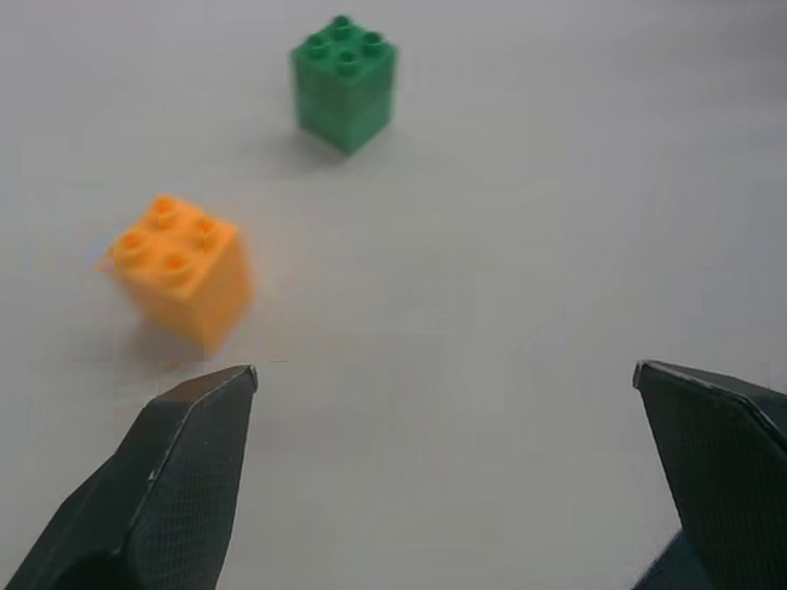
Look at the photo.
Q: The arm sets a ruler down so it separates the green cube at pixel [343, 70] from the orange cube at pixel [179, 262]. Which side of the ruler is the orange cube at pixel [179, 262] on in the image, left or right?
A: left
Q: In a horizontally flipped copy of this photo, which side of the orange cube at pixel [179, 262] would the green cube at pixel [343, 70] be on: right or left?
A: left
